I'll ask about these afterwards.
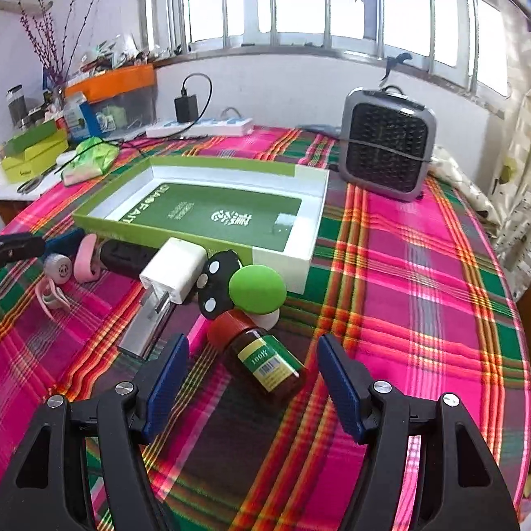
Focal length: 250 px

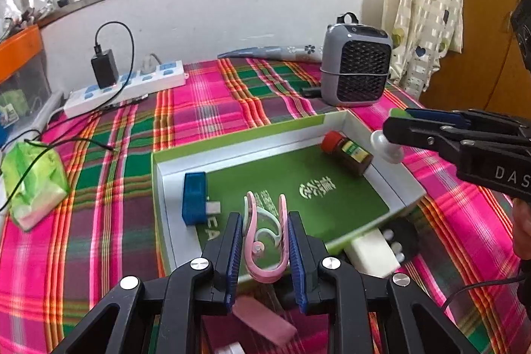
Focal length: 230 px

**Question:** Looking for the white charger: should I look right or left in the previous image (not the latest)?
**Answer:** Left

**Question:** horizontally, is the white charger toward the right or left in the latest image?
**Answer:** Right

